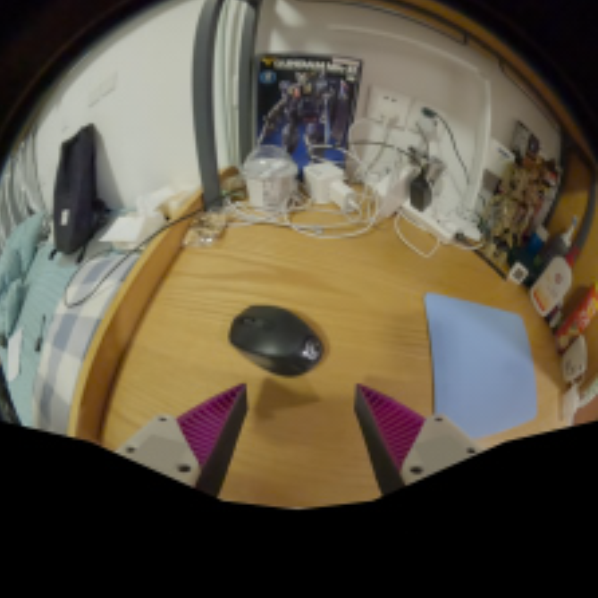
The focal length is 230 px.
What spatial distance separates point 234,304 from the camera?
28.1 cm

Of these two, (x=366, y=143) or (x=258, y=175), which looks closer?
(x=258, y=175)

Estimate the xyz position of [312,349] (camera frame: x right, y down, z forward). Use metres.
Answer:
(0.013, 0.049, 0.222)

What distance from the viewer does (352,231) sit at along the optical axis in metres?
0.38

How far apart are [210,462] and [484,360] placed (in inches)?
13.53

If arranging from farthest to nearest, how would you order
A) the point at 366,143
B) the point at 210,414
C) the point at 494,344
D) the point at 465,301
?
the point at 366,143, the point at 465,301, the point at 494,344, the point at 210,414

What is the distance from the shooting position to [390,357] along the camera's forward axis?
24.9cm

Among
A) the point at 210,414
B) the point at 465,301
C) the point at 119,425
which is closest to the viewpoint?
the point at 210,414

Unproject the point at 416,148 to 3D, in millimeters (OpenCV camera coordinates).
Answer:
(251, -318, 373)

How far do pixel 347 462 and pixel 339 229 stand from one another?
1.112 ft

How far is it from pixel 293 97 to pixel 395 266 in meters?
0.36

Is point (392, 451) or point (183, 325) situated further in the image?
point (183, 325)

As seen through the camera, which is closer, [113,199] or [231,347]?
[231,347]

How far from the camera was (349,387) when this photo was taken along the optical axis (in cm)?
22.8

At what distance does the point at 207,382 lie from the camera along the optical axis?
22.2 centimetres

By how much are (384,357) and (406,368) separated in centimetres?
3.0

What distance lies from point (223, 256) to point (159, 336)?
148mm

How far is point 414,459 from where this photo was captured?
0.07 metres

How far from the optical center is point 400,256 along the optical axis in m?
0.35

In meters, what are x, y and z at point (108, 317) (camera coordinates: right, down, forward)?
(-0.225, 0.023, 0.206)

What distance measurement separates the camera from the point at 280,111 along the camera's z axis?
1.094ft

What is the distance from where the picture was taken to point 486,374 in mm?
231

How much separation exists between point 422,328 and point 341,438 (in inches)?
6.78
